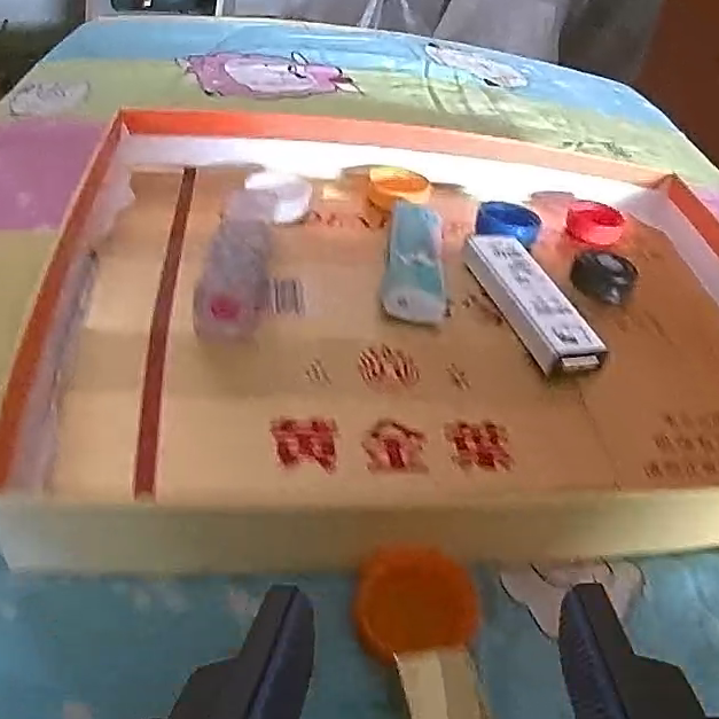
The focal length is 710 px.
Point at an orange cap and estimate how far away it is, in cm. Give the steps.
Pixel: (413, 600)
Edge pixels: (353, 612), (474, 586)
Apparent size = sqrt((474 - 353)**2 + (612 - 586)**2) = 124 px
True size ~ 3.1 cm
Distance = focal length * true size / apparent size = 710 * 3.1 / 124 = 17.8 cm
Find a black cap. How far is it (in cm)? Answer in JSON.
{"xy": [598, 274], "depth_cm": 29.6}
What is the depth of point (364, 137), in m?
0.32
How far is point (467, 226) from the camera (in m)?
0.33
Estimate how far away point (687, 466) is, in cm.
24.5
